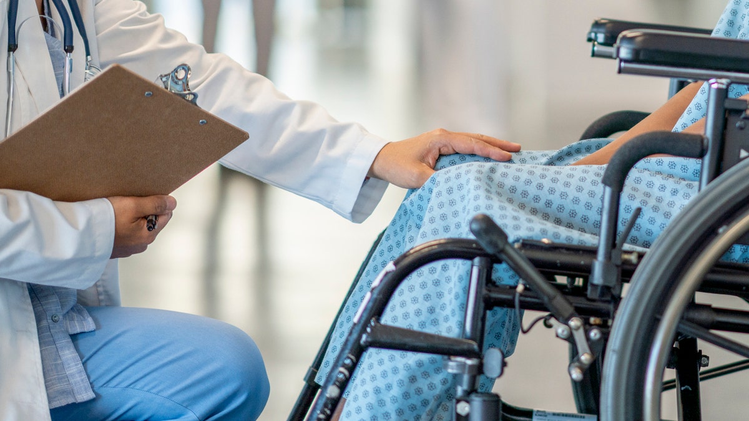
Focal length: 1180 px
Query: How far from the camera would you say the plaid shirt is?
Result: 1.52 metres
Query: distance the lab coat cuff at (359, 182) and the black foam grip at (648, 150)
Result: 0.56 metres
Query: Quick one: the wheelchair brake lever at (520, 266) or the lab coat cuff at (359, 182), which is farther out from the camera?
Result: The lab coat cuff
